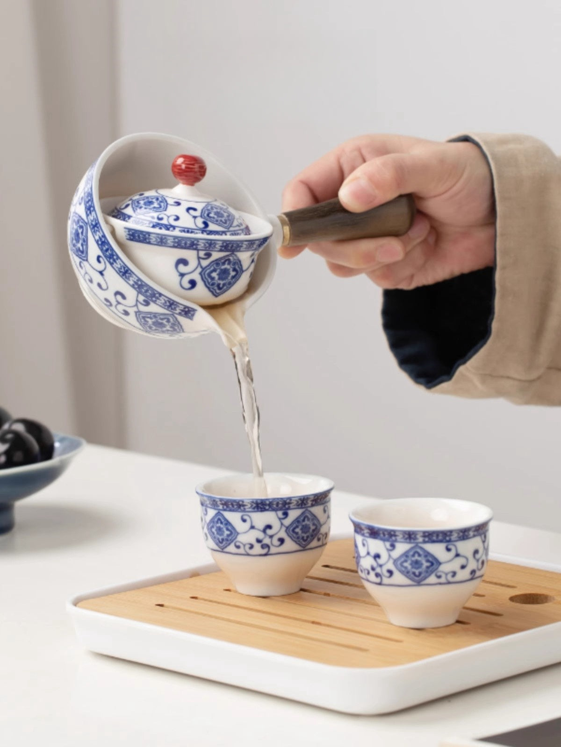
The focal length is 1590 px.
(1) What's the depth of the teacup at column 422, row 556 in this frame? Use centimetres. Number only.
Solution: 70.8
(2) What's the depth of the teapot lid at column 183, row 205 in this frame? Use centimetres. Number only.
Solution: 76.8
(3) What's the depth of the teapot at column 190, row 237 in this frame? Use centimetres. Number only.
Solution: 75.3
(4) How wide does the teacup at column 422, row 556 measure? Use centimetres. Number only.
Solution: 6.0
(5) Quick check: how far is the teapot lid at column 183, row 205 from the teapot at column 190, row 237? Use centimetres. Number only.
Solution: 2.3
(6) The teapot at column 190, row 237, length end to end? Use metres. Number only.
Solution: 0.168
